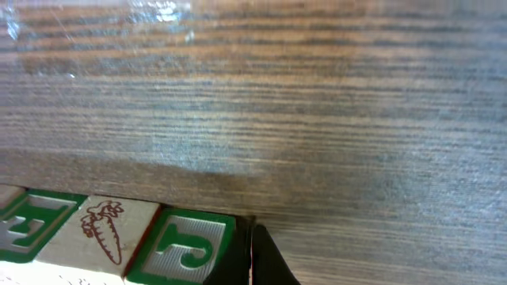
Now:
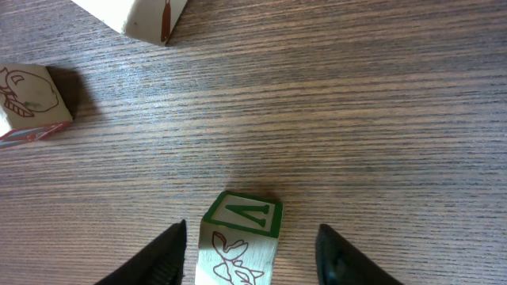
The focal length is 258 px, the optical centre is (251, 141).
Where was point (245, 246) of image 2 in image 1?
out of view
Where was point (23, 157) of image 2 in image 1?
out of view
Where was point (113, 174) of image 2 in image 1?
out of view
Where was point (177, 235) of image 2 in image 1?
on the gripper
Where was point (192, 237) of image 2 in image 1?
out of view
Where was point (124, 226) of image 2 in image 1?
out of view
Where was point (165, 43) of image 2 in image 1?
out of view
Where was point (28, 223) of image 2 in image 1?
out of view
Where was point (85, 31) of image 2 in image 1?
out of view
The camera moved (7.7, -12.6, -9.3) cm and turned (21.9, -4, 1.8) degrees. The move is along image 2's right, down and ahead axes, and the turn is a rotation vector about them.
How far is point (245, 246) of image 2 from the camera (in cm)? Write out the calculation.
In image 1: out of view, so can't triangulate
Estimated depth ≈ 9.3 cm
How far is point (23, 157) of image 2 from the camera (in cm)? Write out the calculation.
In image 1: out of view, so can't triangulate
Estimated depth ≈ 14.5 cm
